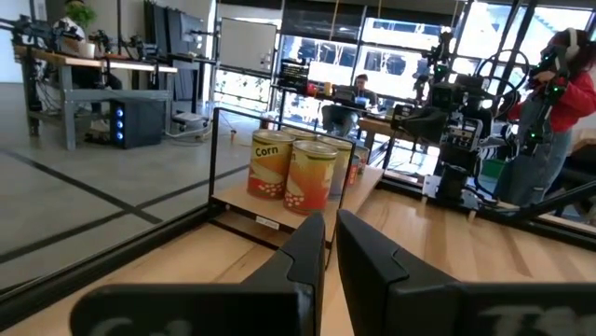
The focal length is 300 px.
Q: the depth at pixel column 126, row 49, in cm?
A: 322.2 centimetres.
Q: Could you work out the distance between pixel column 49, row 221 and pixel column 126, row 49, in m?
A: 2.274 metres.
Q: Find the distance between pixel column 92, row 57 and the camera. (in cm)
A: 261.9 centimetres.
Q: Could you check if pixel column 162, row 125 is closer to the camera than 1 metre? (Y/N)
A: N.
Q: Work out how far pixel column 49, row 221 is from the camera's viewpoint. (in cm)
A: 166.3 centimetres.
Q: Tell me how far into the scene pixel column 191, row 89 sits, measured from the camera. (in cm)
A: 403.8 centimetres.
